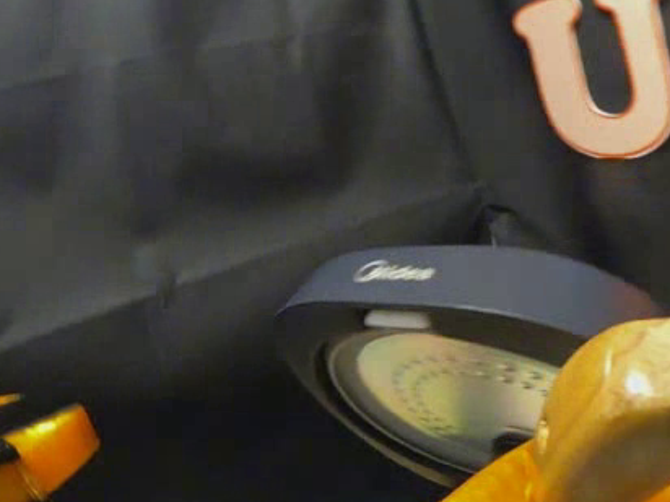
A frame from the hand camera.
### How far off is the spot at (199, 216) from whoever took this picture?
0.986m.

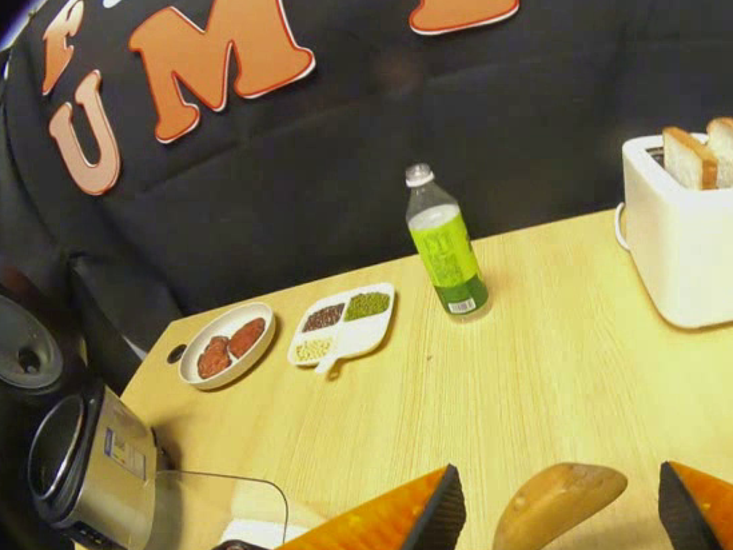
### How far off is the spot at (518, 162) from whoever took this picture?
0.639m.

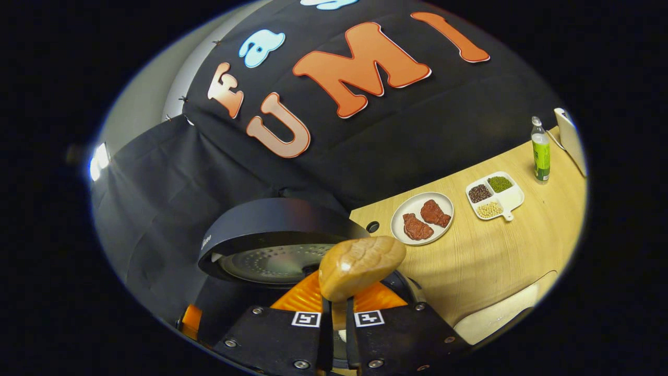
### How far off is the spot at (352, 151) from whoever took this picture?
0.614m.

